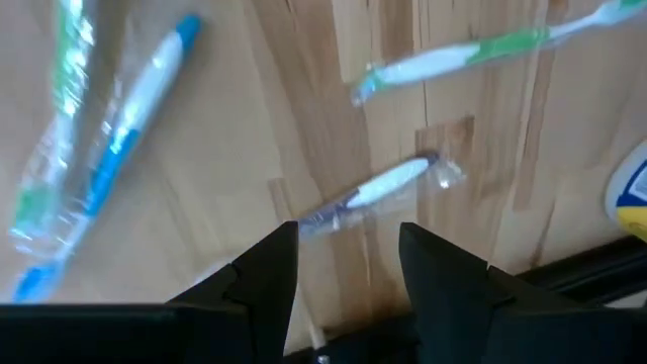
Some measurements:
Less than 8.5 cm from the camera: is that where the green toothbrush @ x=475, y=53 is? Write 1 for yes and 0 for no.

0

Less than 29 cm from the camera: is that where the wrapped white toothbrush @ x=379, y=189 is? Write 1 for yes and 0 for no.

1

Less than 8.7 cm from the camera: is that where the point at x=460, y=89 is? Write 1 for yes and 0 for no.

0

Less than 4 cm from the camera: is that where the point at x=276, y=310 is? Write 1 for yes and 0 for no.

0

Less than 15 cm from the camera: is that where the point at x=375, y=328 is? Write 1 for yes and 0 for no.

0

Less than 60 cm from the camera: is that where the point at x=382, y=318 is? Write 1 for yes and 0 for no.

1

